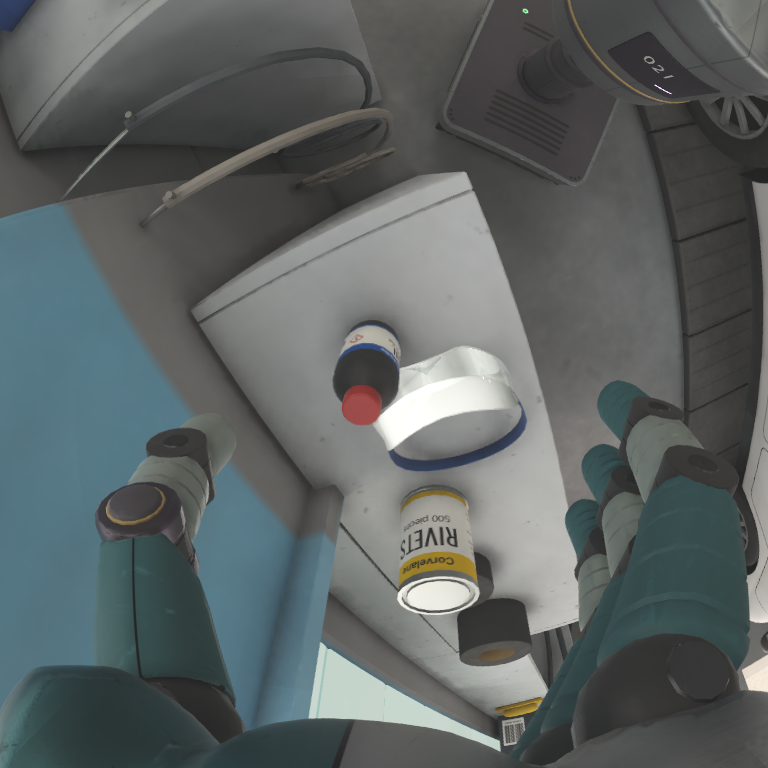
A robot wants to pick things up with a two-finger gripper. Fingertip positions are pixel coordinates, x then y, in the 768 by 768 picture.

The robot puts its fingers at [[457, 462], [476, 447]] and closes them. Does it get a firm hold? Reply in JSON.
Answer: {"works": false, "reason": "finger_hits_object"}

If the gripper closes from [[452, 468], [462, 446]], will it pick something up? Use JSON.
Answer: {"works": true}

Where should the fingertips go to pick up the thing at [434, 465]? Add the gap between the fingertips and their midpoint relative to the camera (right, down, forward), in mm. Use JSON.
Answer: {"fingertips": [[473, 439], [478, 464]], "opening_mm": 43, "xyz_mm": [118, 87, 491]}

